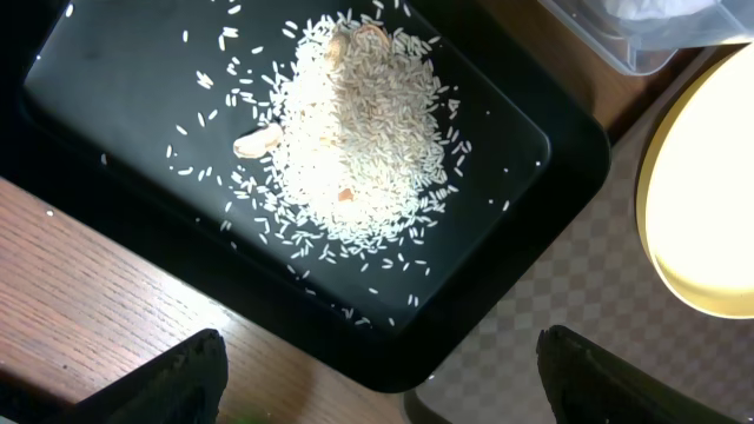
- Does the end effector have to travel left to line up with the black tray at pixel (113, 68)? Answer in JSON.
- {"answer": true}
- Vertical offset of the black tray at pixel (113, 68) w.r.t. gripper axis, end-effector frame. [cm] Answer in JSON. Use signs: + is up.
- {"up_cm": 5.3}
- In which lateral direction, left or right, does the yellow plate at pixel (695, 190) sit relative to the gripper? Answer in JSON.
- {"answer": "right"}
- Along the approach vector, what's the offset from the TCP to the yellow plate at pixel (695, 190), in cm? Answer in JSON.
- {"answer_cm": 15.6}
